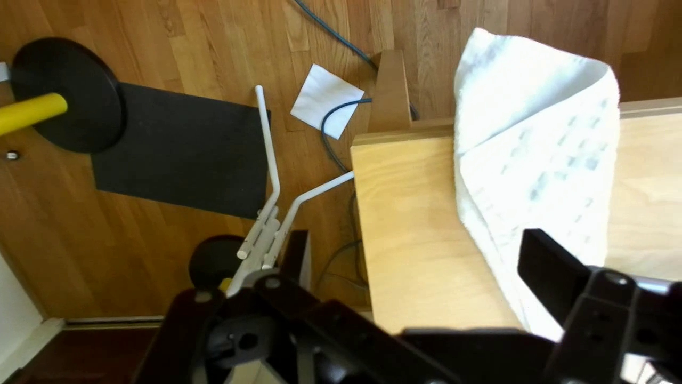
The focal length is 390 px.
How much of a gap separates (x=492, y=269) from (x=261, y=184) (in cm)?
101.4

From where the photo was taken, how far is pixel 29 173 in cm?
143.9

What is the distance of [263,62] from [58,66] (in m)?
0.620

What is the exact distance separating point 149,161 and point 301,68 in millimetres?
635

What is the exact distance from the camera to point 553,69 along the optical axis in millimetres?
364

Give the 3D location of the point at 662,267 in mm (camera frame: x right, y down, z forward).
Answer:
(347, 79, 425)

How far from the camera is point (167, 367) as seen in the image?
8.3 cm

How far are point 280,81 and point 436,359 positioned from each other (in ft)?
3.862

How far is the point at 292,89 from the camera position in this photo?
1189 mm

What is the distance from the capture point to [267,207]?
0.957m

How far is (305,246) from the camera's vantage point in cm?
14.0

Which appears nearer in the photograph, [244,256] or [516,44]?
[516,44]

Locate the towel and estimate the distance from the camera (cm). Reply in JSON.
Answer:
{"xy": [538, 155], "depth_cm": 36.8}

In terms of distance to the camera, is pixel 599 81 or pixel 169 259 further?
pixel 169 259

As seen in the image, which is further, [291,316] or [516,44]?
[516,44]

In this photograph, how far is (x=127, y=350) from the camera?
1.673 metres

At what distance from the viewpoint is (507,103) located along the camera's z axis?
1.210 ft

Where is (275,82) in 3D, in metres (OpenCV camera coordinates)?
(-0.207, -0.338, 1.182)
